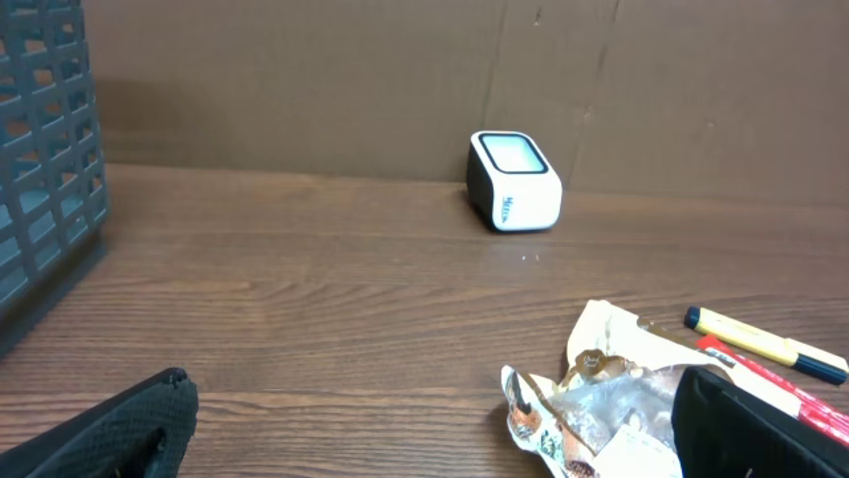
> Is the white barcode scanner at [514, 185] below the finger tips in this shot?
No.
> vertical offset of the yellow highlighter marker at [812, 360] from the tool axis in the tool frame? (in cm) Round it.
The gripper's vertical error to the yellow highlighter marker at [812, 360], expressed in its own frame, is 17 cm down.
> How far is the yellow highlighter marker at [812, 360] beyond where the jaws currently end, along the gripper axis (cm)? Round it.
Measured along the approach axis, the fingertips are short of the yellow highlighter marker at [812, 360] by 20 cm.
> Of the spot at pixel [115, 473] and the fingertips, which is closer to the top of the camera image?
The fingertips are closer to the top edge than the spot at pixel [115, 473].
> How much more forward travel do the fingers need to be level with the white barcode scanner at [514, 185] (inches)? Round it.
The remaining forward travel before the fingers are even with the white barcode scanner at [514, 185] is 16 in.
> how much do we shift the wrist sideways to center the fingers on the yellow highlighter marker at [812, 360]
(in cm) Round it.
The left/right gap between the gripper fingers and the yellow highlighter marker at [812, 360] measures 32 cm to the right.
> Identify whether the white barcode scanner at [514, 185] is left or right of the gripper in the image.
In this image, the white barcode scanner at [514, 185] sits on the gripper's right.
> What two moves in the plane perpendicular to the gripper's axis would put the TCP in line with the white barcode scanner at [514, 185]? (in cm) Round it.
The in-plane displacement from the gripper axis to the white barcode scanner at [514, 185] amounts to 10 cm to the right and 9 cm down.
